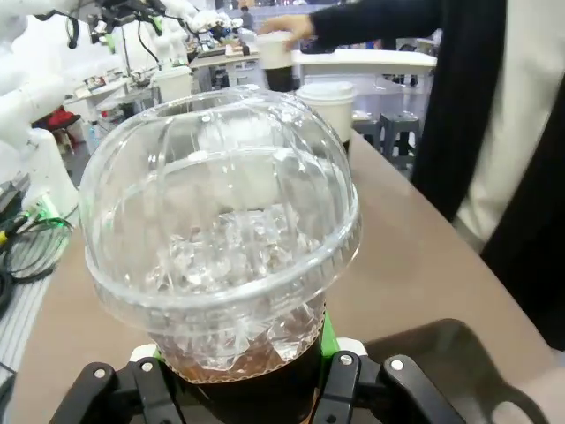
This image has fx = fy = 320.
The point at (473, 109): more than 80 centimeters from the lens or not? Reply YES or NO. NO
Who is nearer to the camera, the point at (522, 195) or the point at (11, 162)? The point at (522, 195)
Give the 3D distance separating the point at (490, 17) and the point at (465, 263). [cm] 33.2 centimeters
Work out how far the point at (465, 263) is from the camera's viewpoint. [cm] 36.0 centimeters
